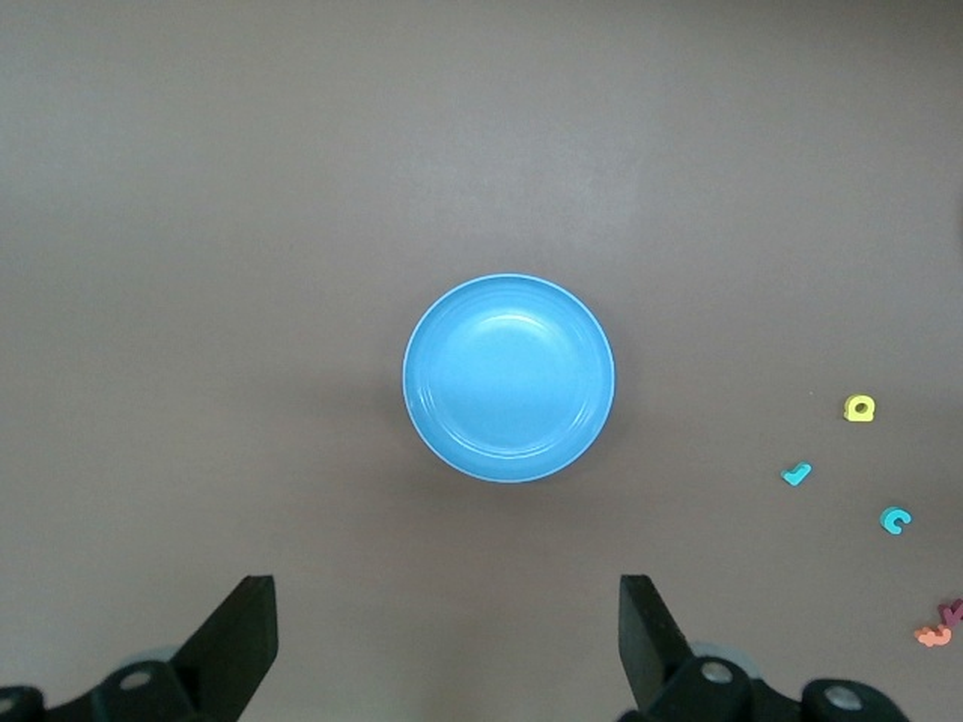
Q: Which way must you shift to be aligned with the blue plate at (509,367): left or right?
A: right
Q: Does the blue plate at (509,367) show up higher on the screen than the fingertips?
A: yes
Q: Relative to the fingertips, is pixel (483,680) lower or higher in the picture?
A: lower
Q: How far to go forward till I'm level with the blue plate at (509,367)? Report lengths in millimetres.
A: 400 millimetres
